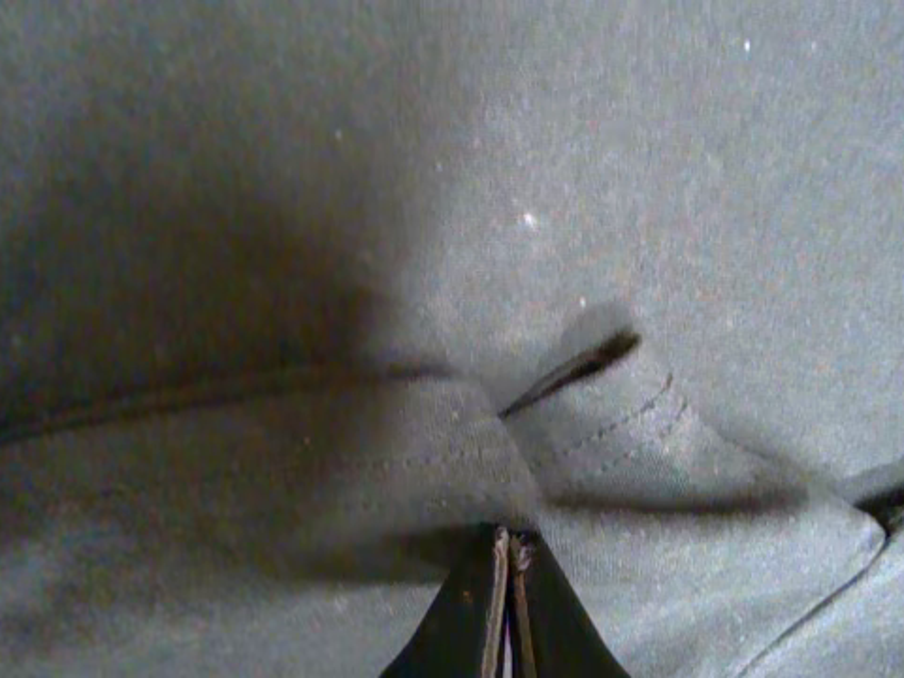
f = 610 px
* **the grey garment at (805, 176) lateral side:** right
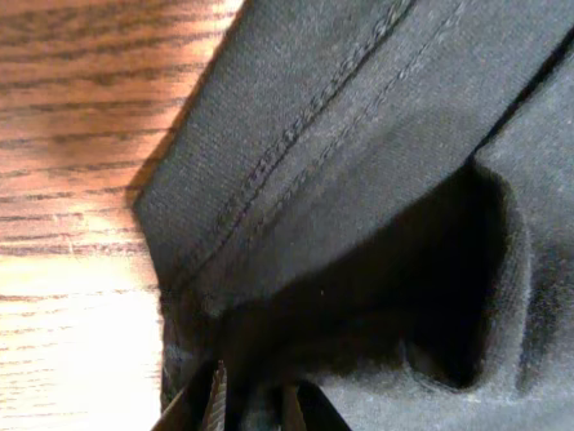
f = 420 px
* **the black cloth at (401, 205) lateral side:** right
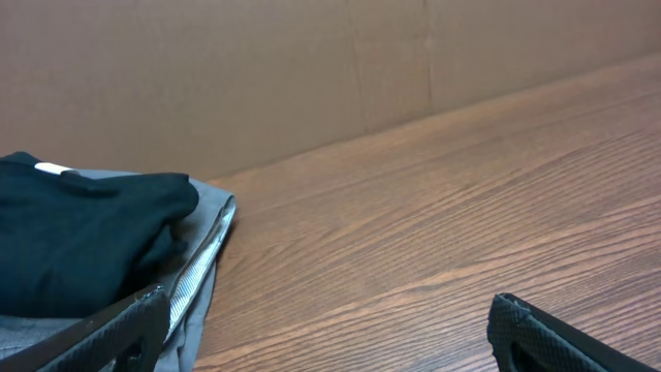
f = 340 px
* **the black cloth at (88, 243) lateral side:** left
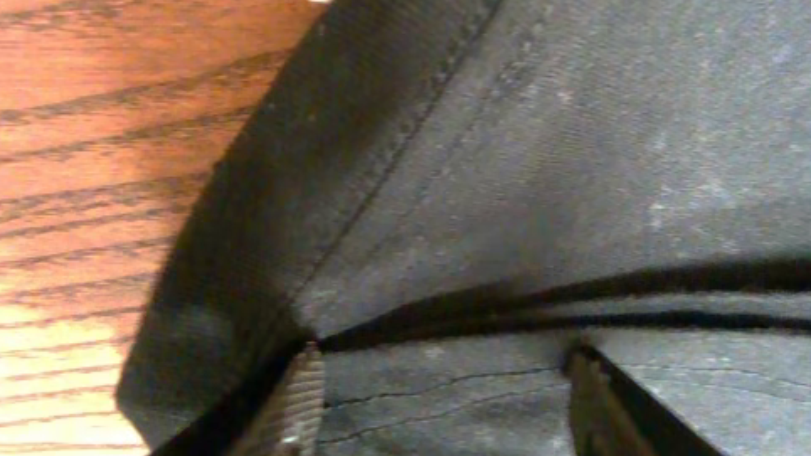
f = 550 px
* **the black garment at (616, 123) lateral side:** right
